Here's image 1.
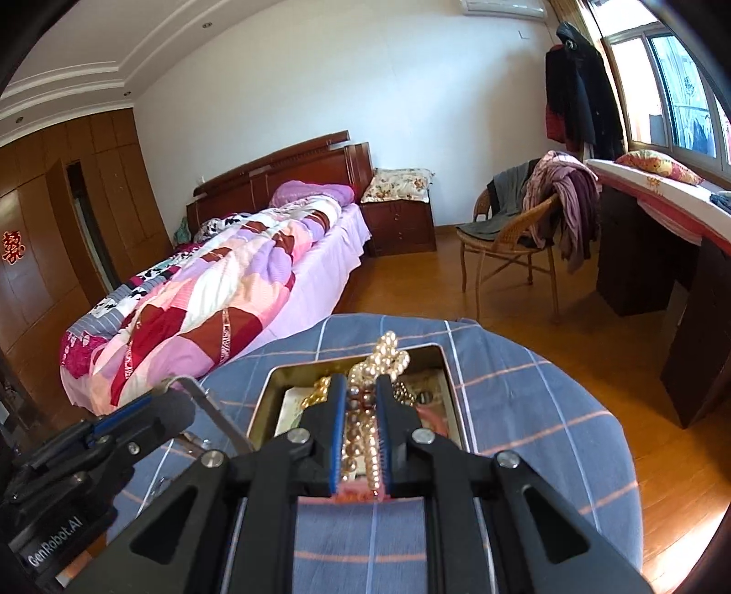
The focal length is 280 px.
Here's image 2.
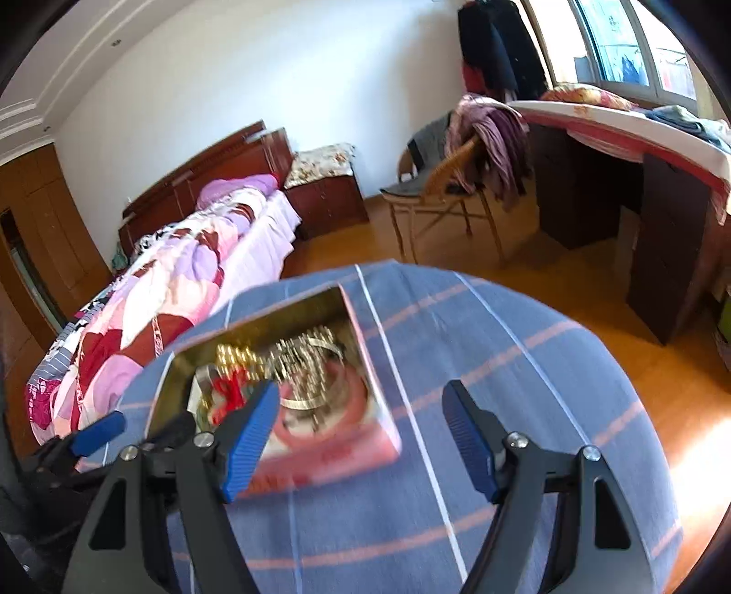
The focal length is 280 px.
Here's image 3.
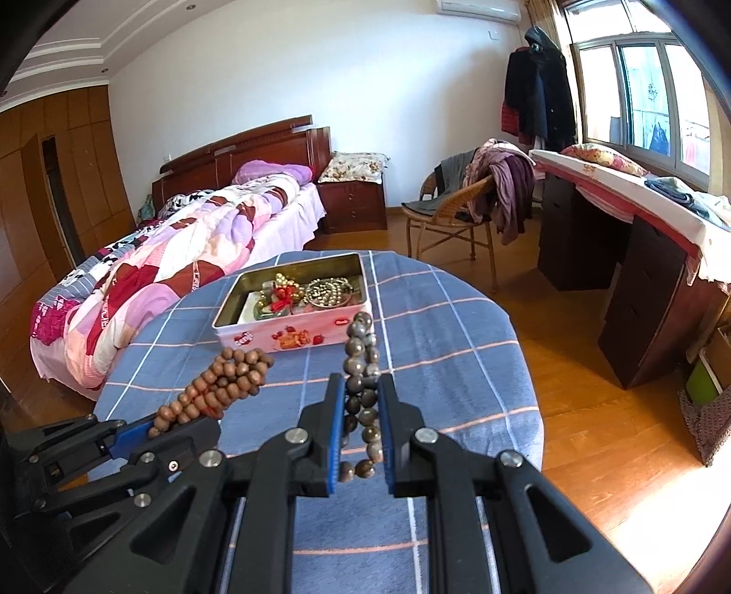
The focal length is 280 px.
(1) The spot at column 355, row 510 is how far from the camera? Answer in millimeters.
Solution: 166 millimetres
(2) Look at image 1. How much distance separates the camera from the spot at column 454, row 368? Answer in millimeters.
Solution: 302 millimetres
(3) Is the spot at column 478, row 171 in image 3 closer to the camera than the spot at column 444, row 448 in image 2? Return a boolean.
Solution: false
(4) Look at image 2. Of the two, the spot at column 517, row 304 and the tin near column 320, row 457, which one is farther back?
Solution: the spot at column 517, row 304
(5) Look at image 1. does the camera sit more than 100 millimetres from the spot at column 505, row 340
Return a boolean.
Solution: true
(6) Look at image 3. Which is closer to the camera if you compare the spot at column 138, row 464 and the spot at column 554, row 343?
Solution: the spot at column 138, row 464
